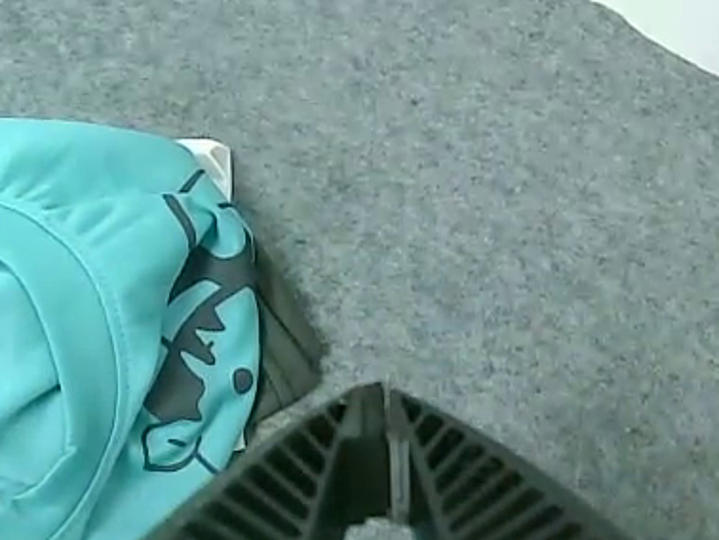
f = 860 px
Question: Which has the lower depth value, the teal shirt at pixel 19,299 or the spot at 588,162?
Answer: The teal shirt at pixel 19,299.

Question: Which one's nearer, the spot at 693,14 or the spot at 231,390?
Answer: The spot at 231,390.

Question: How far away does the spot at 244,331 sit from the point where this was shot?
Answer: 13.5 in.

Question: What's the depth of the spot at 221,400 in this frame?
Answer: 13.1 in.

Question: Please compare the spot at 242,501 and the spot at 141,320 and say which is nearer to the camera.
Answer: The spot at 242,501.

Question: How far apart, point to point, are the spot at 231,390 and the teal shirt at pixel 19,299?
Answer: 3.3 in.

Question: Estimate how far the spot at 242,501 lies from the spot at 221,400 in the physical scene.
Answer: 9.2 in.

